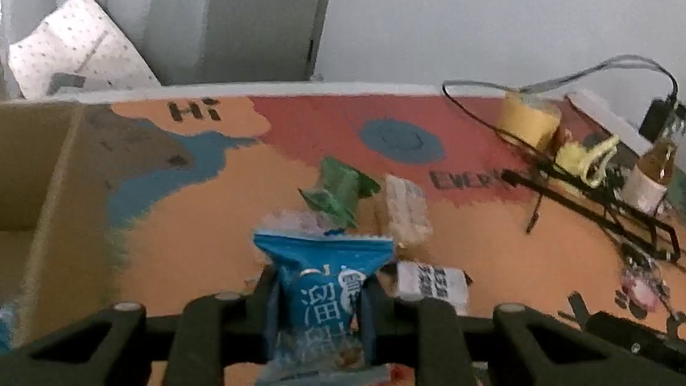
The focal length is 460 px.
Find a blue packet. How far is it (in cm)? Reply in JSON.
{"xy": [323, 272], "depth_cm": 13.4}
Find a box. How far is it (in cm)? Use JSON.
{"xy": [4, 176], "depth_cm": 24.3}
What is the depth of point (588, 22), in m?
0.83
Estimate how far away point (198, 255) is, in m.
0.30
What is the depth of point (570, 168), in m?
0.47
